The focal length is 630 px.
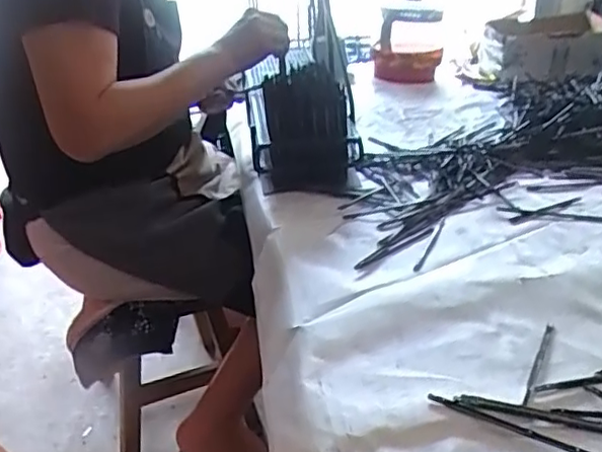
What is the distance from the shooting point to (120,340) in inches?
37.26

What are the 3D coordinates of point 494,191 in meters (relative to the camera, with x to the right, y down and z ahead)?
(0.262, -0.047, 0.854)

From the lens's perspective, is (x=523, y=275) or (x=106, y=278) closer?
(x=523, y=275)

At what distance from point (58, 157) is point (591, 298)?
65.7 centimetres

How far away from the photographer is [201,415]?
3.562ft

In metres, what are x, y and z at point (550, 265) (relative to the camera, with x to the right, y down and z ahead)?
(0.272, 0.043, 0.685)

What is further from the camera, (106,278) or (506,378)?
(106,278)

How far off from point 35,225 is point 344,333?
52.7cm

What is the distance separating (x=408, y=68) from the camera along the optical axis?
1376 millimetres

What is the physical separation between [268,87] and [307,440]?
566 millimetres

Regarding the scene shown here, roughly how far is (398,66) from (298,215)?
683 mm

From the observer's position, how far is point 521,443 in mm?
471

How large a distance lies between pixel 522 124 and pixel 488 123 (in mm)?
63

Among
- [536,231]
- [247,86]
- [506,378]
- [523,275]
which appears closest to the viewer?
[506,378]

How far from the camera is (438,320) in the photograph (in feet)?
1.973

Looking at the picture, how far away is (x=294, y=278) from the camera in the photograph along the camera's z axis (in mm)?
677

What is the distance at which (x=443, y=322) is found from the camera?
60.0cm

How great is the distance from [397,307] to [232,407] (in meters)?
0.538

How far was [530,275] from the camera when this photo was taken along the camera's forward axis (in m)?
0.671

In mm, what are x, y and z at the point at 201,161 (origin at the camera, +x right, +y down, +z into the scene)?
(-161, -104, 1014)

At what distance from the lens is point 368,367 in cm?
55.1

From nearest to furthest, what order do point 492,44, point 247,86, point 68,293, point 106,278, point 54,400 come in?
1. point 106,278
2. point 247,86
3. point 54,400
4. point 492,44
5. point 68,293
